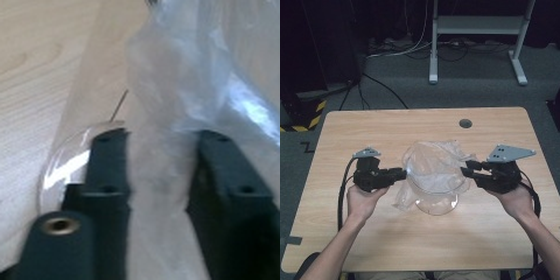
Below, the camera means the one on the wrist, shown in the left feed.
How much further away from here is the spot at pixel (58,52) than the spot at pixel (188,156)? -> around 19.9cm
How far does the camera sit from the spot at pixel (32,256)? -> around 6.2cm
What's the camera depth reading for the spot at pixel (71,127)? -> around 27.7cm
Please estimate how far the spot at pixel (32,256) lies from the spot at pixel (188,156). -> around 6.0cm
Which object has the greater depth, the spot at pixel (15,195) or the spot at pixel (101,34)? -> the spot at pixel (101,34)
What's the z-distance of the spot at pixel (2,256) from the camera? -> around 20.8cm
how far away is the spot at pixel (58,52) from the spot at pixel (71,127) -> around 7.0cm
